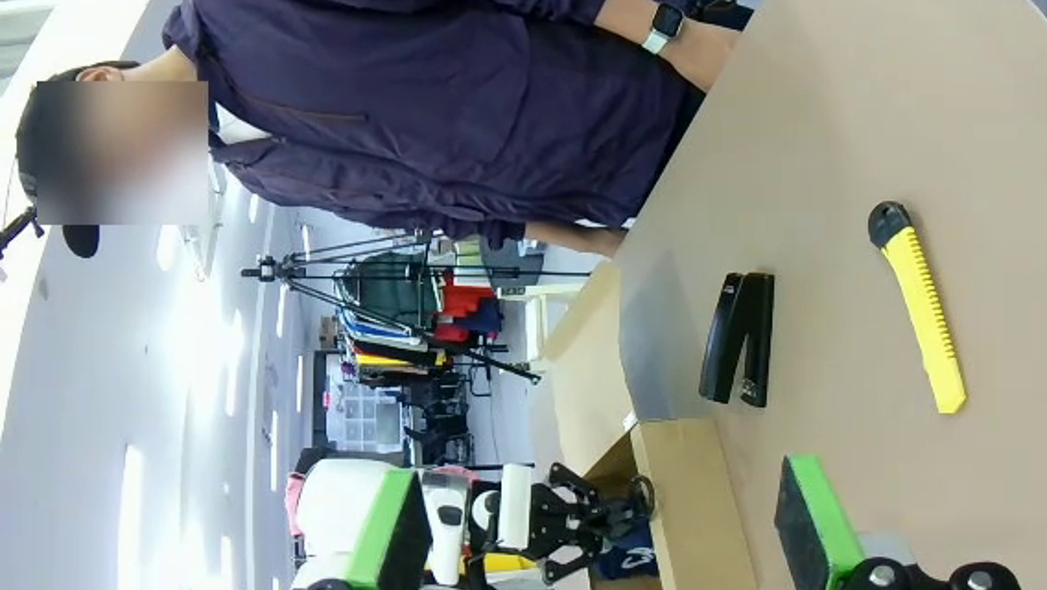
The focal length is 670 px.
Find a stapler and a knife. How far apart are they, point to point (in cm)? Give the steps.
Stapler: at (736, 338), depth ≈ 55.8 cm
Knife: at (917, 305), depth ≈ 39.4 cm
Offset in the image plane ≈ 9.2 cm
Depth offset = 55.8 - 39.4 = 16.4 cm
Distance = √(offset in the image plane² + depth offset²) = √(9.2² + 16.4²) = 18.8 cm
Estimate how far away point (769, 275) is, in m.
0.565
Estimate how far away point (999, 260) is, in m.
0.341
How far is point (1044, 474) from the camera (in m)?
0.302
